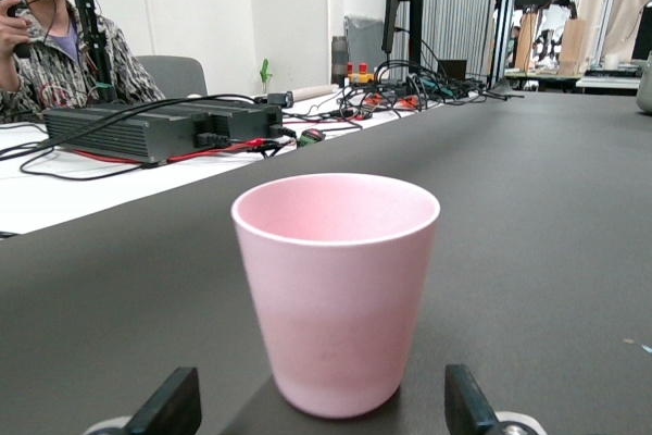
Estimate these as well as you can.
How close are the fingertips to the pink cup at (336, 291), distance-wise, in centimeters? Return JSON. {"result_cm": 5.3}
